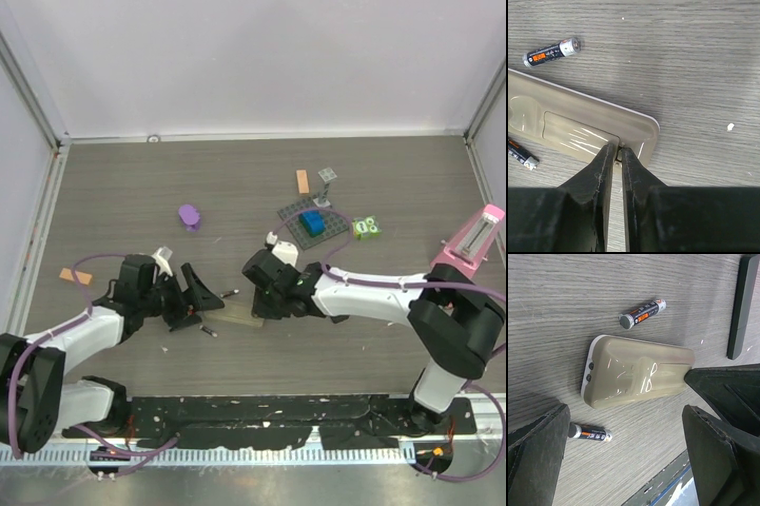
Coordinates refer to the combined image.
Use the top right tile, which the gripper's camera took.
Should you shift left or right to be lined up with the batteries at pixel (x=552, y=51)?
Left
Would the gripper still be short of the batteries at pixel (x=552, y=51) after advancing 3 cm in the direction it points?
Yes
